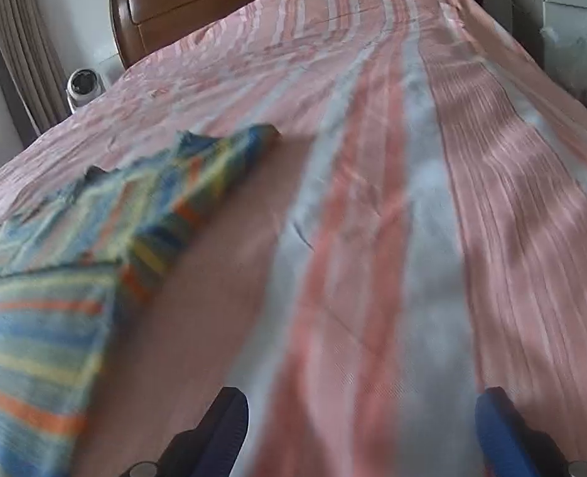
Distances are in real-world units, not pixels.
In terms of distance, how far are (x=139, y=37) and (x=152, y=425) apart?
2266 millimetres

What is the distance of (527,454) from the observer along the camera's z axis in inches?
2.57

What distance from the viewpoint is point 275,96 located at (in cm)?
53.8

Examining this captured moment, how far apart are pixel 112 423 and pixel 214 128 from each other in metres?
0.402

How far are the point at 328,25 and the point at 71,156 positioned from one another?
966 millimetres

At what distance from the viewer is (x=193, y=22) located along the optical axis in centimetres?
172.6

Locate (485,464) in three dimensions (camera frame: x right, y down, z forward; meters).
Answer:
(0.061, 0.073, 0.099)

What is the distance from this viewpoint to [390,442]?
118mm

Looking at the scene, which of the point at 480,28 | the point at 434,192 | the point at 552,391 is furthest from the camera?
the point at 480,28

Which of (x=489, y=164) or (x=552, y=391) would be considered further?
(x=489, y=164)

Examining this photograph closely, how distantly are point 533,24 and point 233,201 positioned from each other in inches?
63.19

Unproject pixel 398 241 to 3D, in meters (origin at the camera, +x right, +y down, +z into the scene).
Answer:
(0.056, 0.001, 0.202)

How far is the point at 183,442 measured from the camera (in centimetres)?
8.2

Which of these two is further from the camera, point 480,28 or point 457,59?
point 480,28

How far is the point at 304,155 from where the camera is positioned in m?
0.324

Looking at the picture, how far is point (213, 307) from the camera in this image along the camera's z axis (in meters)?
0.203

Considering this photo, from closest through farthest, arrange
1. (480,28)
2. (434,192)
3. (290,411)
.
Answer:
(290,411), (434,192), (480,28)

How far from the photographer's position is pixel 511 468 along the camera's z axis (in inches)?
2.72

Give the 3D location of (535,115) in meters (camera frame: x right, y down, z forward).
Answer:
(0.225, -0.128, 0.309)

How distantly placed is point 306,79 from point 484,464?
23.39 inches

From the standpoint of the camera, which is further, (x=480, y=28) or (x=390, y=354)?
(x=480, y=28)

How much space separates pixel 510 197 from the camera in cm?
20.5

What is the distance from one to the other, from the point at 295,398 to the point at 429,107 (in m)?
0.297
